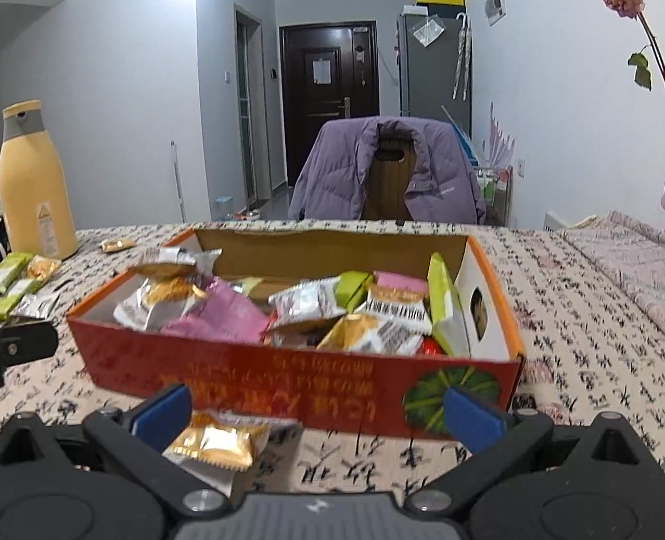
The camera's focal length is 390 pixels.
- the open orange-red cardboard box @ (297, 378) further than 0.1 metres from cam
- Yes.
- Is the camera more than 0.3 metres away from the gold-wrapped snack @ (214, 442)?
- No.
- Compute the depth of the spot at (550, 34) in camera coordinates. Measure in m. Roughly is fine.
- 1.15 metres.
